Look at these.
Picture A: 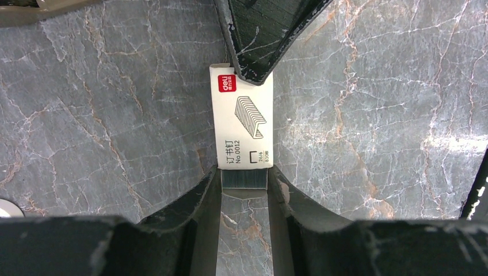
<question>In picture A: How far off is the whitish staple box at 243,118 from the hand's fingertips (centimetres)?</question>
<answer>Estimated at 3.9 cm.</answer>
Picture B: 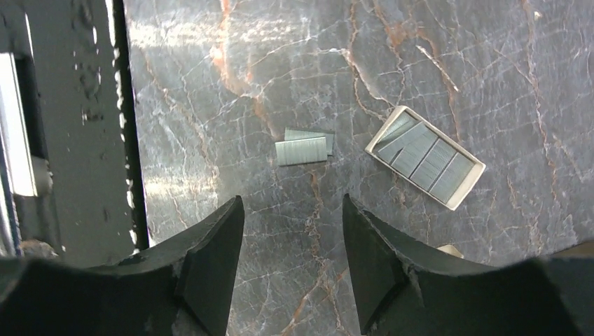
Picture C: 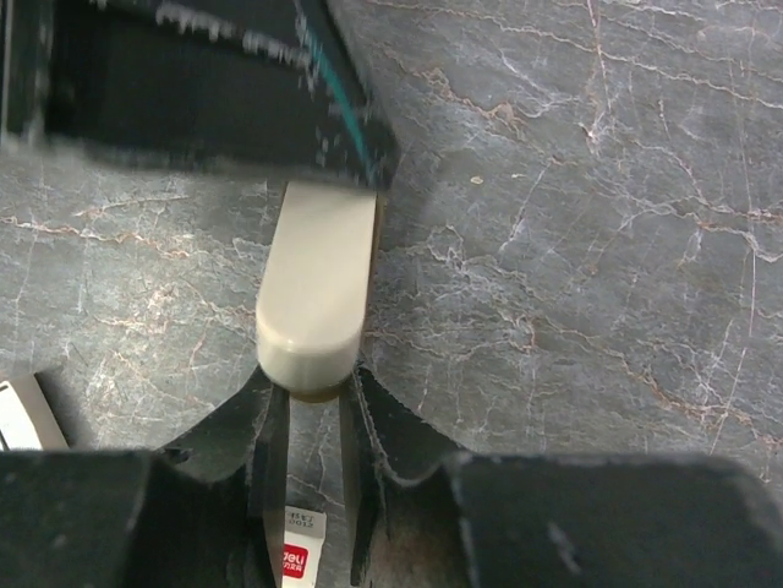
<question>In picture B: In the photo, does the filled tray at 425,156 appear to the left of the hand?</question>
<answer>No</answer>
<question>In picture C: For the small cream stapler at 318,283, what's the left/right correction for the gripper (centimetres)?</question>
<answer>0.1 cm to the right, roughly.</answer>
